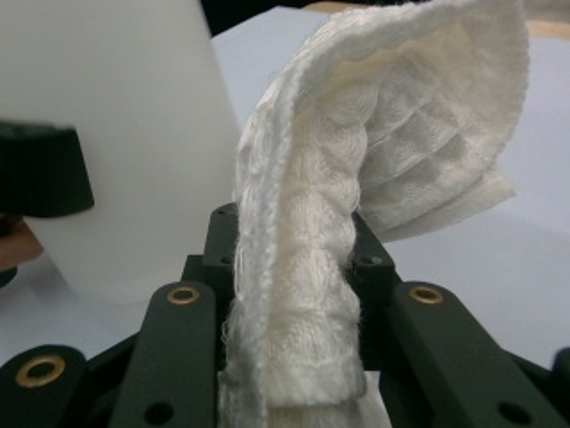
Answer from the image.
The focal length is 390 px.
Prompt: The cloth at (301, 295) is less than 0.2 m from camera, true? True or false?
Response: true

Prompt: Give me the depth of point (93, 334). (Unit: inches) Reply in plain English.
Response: Relative to the camera, point (93, 334) sits at a depth of 7.9 in.

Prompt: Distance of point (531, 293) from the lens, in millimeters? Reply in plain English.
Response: Seen from the camera, point (531, 293) lies at a depth of 189 mm.

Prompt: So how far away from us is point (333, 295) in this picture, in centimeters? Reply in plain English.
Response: From the viewpoint of this photo, point (333, 295) is 7.4 cm away.

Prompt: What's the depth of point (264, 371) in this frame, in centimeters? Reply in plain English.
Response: In camera coordinates, point (264, 371) has a depth of 6.6 cm.

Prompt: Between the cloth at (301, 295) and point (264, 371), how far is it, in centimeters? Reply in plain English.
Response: As the crow flies, point (264, 371) to the cloth at (301, 295) is 1.5 cm.

